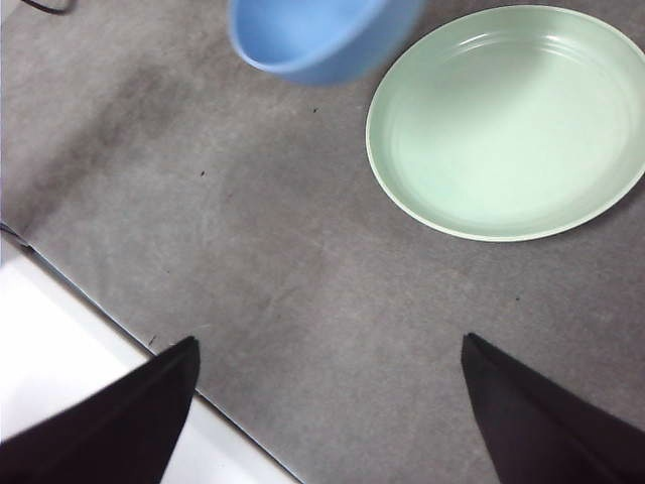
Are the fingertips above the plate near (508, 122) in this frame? no
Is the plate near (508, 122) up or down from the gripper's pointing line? up
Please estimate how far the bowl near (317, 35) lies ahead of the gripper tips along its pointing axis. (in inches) 11.9
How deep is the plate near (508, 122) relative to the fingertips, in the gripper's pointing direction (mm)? 257
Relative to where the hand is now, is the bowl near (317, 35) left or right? left
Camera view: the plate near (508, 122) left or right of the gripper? right
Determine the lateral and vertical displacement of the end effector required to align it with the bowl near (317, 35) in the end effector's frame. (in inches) left 0.4 / up 3.7
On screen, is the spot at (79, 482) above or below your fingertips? below
